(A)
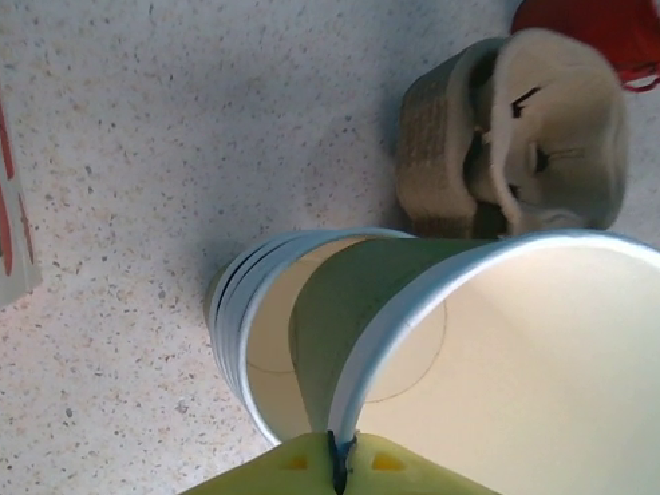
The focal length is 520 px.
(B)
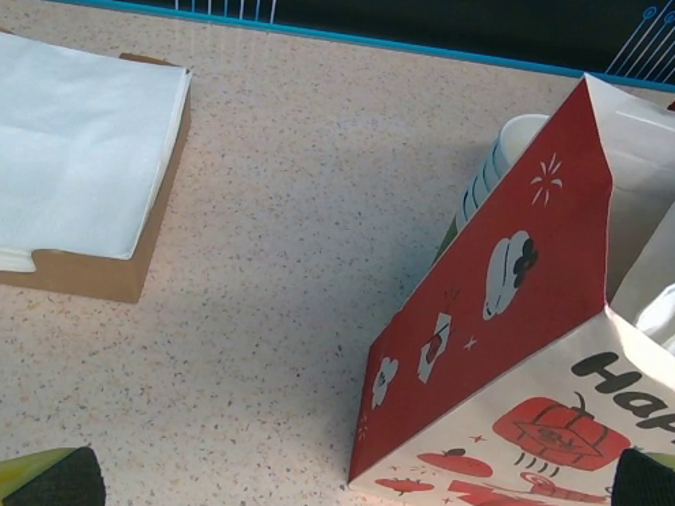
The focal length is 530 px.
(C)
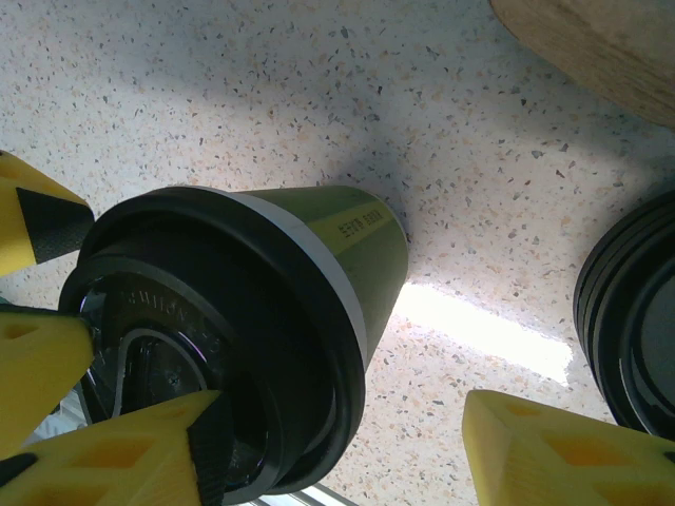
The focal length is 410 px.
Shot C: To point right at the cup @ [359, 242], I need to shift 5 mm to the right and 18 mm up.
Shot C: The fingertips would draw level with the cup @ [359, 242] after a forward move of 52 mm.
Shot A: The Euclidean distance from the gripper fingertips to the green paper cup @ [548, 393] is 79 mm.
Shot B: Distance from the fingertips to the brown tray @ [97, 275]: 325 mm.
